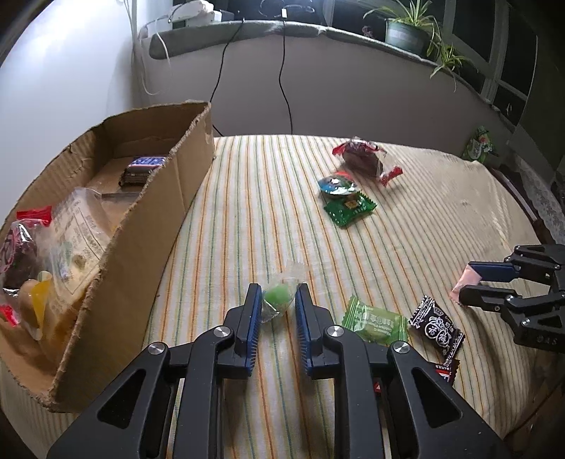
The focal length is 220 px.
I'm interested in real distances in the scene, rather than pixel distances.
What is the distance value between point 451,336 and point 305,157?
0.722 ft

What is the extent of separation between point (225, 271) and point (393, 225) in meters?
0.146

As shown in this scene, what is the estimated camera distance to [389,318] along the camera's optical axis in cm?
11.8

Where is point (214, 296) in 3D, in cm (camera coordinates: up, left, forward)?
(-3.8, 3.9, 12.4)

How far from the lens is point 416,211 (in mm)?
190

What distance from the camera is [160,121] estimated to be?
192 mm

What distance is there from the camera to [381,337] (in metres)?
0.110

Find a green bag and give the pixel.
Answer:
(478, 144)

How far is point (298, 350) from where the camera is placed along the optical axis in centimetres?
10.6

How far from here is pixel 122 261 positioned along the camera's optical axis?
0.077 m

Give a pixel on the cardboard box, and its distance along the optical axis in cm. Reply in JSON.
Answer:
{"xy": [141, 247], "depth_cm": 9.3}

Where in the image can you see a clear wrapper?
(279, 300)

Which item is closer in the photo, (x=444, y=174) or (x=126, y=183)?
(x=126, y=183)

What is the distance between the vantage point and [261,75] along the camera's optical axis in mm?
422

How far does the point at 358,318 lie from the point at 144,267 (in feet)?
0.413

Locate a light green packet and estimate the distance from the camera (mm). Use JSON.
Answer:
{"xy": [375, 323], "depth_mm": 115}

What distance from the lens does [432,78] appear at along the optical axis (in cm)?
41.6

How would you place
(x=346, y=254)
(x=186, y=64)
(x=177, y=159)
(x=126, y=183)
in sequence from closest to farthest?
1. (x=177, y=159)
2. (x=346, y=254)
3. (x=126, y=183)
4. (x=186, y=64)

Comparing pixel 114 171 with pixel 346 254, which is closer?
pixel 346 254

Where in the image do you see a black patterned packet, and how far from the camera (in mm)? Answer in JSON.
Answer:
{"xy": [438, 330], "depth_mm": 102}

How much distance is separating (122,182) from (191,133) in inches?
3.95

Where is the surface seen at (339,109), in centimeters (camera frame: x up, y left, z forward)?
(34.9, -17.1, 52.0)
